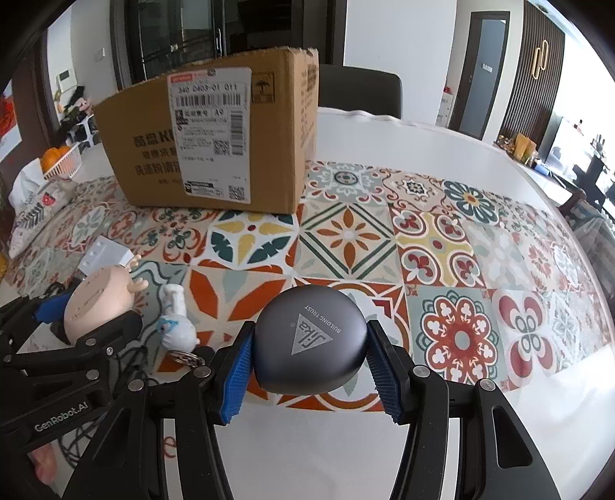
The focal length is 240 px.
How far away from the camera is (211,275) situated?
18.5 centimetres

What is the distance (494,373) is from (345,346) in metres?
0.145

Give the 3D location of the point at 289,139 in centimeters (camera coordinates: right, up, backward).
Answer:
(-1.6, 9.5, -16.1)

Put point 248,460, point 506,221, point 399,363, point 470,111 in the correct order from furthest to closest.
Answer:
point 470,111
point 506,221
point 248,460
point 399,363

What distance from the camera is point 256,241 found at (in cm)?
21.0

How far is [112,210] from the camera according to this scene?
0.812 ft

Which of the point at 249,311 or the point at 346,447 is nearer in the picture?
the point at 346,447

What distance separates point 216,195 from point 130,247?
0.380 ft

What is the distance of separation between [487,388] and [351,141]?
1.289 feet

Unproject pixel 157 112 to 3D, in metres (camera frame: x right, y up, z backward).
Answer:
(-0.130, 0.129, -0.138)

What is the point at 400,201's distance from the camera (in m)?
0.254

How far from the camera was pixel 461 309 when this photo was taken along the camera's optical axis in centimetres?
16.9

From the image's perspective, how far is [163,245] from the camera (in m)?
0.206

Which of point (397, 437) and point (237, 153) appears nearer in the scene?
point (397, 437)

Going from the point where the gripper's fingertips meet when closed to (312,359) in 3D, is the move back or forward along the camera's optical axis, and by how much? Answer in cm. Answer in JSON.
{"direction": "back", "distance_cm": 3.5}

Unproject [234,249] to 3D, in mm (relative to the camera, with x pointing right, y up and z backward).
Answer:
(-68, 13, -203)

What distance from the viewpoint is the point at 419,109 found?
1089 mm

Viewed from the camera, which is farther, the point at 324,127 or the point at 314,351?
the point at 324,127

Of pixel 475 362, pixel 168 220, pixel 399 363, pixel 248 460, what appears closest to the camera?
pixel 399 363

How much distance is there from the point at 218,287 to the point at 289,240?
0.074 metres

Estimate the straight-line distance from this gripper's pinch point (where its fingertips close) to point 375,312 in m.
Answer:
0.061

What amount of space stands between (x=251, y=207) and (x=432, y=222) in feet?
0.631

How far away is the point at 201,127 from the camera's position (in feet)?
0.500

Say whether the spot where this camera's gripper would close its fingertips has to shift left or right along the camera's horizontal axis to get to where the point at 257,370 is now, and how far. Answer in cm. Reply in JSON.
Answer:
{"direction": "left", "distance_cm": 2.5}

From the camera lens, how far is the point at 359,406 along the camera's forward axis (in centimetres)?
12.7

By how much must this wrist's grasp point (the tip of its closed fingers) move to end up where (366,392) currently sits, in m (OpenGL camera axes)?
(0.034, -0.044, -0.004)

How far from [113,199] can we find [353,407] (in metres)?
0.409
